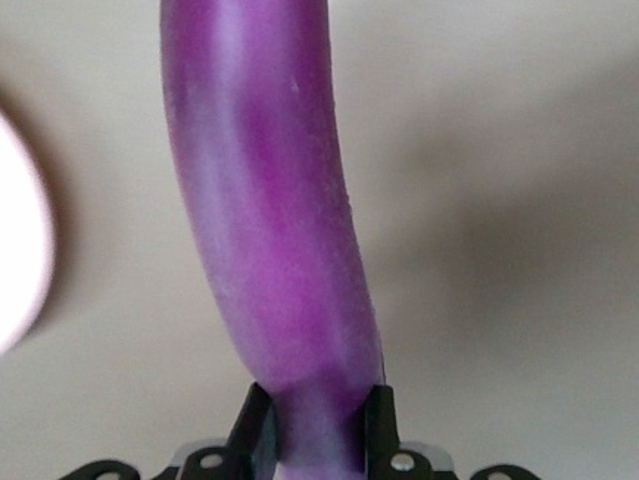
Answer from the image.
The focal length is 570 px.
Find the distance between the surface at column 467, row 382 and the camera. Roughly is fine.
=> ~34 centimeters.
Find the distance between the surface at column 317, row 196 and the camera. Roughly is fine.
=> ~12 centimeters.
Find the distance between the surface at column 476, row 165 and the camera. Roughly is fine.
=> ~30 centimeters.
